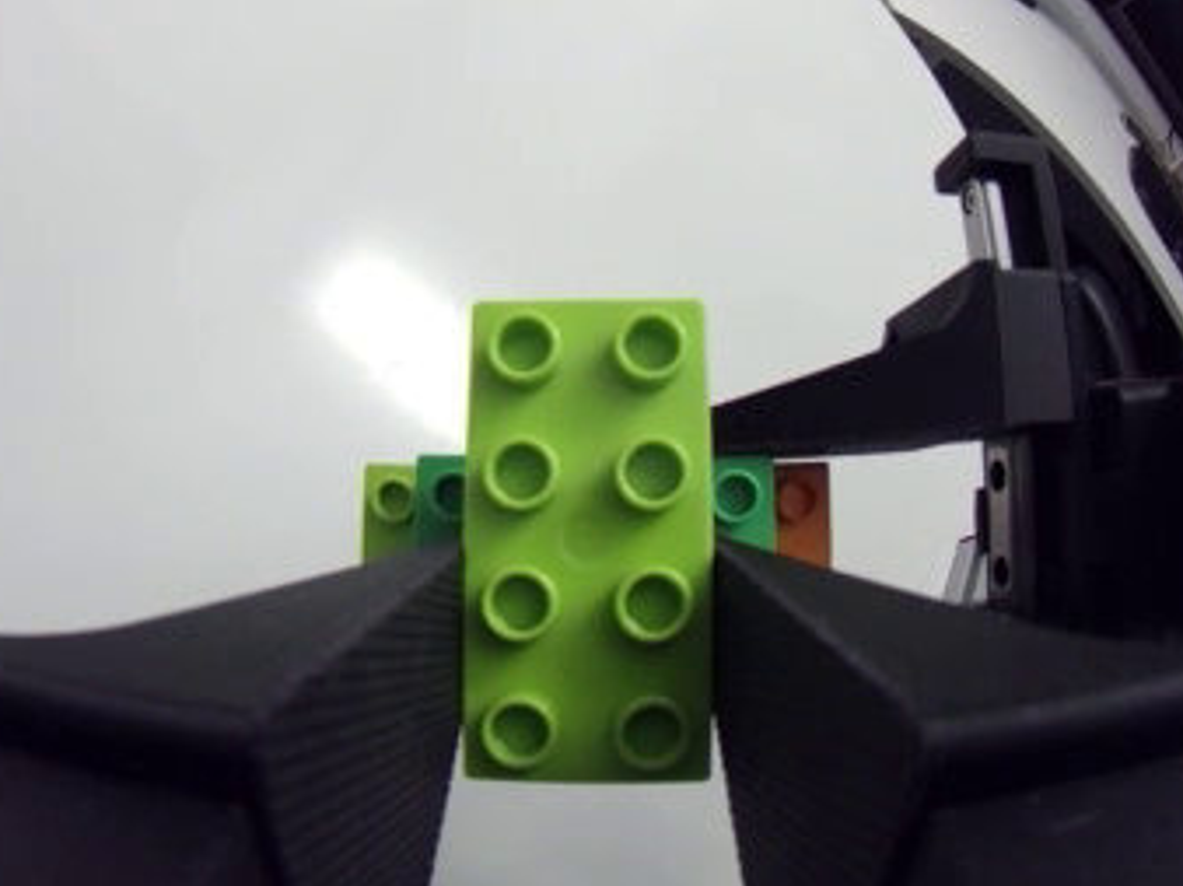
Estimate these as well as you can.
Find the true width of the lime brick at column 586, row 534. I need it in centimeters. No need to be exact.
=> 3 centimeters
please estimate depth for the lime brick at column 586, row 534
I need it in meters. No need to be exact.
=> 0.09 meters
